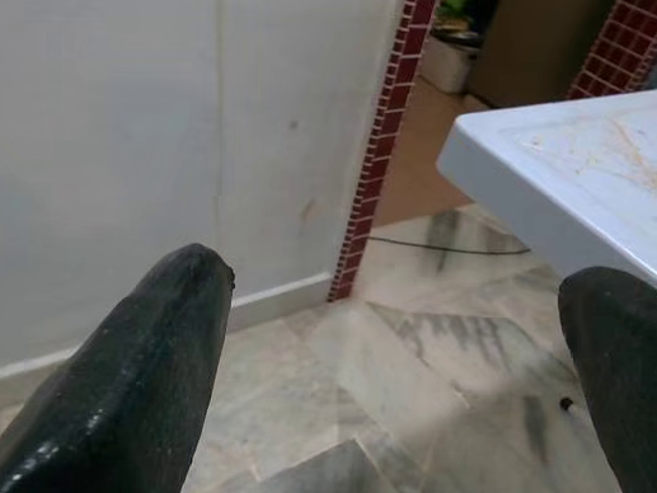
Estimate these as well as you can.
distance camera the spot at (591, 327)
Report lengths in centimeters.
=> 8.8 centimeters
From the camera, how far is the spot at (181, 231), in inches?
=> 34.4 inches
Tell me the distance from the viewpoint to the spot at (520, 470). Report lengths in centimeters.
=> 94.7 centimeters
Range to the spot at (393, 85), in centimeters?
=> 88.8 centimeters
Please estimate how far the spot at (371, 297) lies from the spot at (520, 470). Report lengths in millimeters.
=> 490 millimeters
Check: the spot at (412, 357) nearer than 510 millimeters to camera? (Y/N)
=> N
